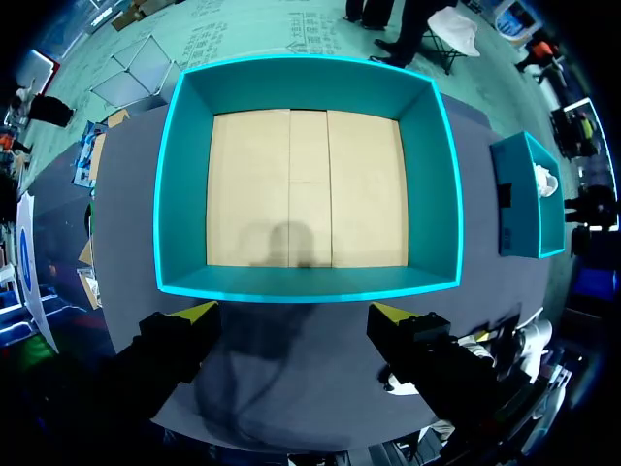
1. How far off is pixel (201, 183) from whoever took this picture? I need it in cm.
About 30 cm.
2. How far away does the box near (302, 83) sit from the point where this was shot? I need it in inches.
About 10 in.
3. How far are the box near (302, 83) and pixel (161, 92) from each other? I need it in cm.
About 118 cm.
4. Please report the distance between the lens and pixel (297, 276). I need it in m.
About 0.27 m.
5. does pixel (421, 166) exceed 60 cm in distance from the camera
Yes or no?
No.
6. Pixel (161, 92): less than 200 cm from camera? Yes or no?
Yes.
